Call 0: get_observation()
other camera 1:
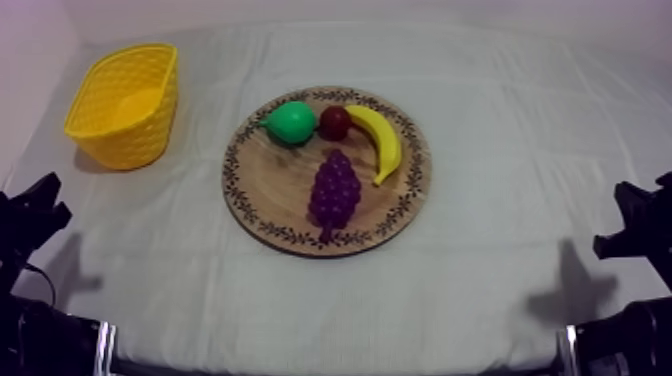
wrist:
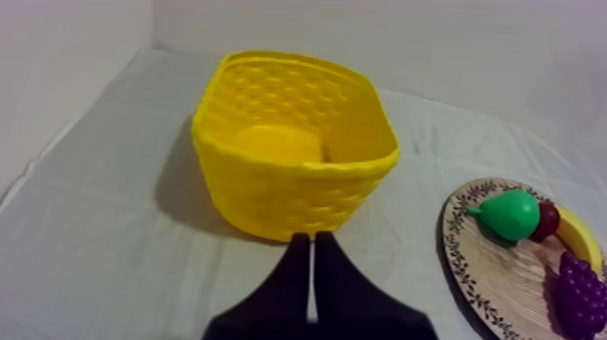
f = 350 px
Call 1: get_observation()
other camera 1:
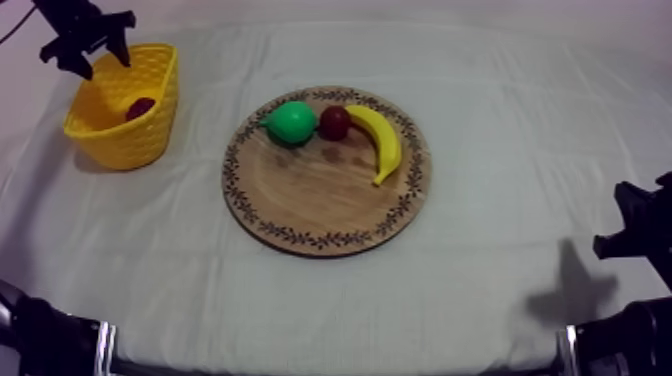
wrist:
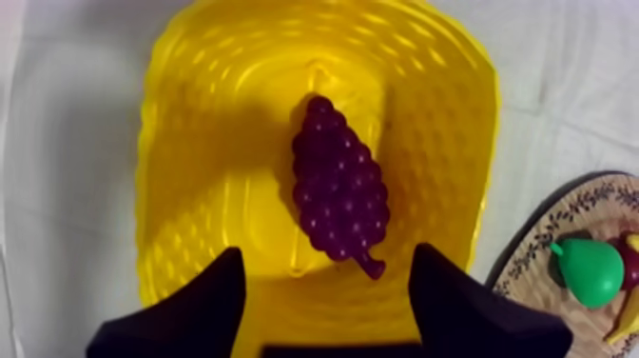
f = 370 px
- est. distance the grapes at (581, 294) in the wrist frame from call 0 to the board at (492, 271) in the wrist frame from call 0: 12 cm
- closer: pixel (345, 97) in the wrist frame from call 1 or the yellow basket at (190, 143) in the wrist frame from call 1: the yellow basket at (190, 143) in the wrist frame from call 1
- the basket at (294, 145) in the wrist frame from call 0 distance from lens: 48 cm
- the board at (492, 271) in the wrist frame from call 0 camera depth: 36 cm
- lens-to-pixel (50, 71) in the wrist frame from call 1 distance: 27 cm
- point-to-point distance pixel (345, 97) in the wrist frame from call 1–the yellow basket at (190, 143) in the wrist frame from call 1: 12 cm
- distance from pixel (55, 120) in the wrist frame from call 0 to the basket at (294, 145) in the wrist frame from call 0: 35 cm
